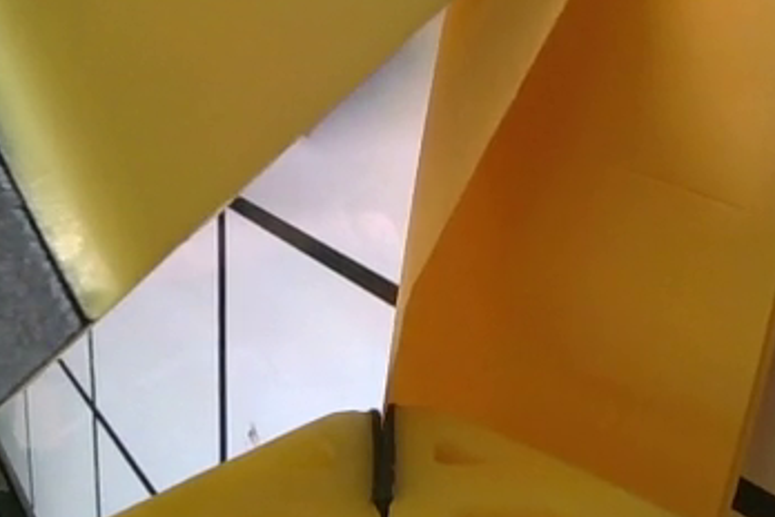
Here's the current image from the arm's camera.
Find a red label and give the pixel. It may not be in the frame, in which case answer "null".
null
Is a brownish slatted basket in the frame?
No.
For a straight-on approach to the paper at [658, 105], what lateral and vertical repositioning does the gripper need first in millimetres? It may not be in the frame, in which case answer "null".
Right 28mm, up 35mm.
